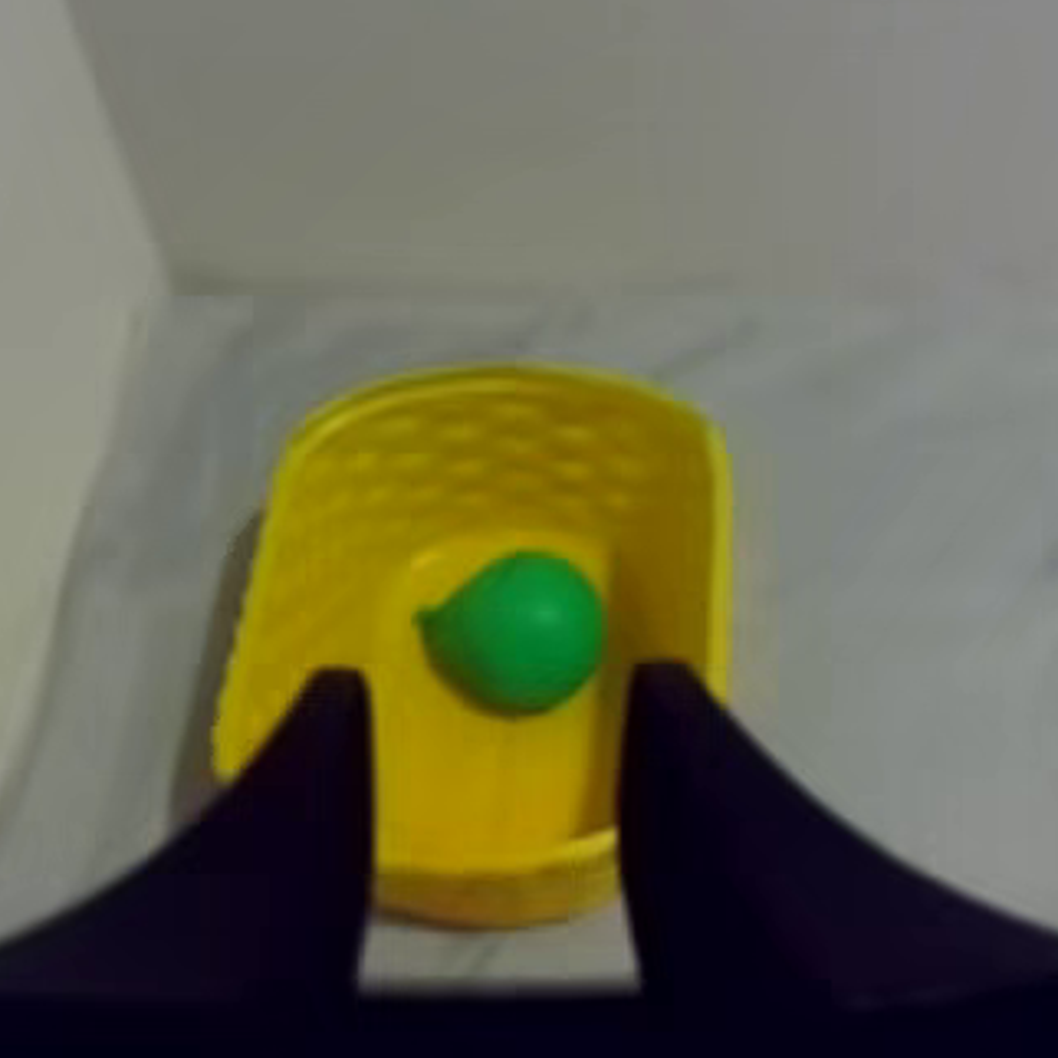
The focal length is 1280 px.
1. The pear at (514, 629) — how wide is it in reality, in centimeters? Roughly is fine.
8cm.
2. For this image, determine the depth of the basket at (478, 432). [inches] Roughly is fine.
24in.
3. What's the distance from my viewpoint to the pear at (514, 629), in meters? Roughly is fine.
0.56m.
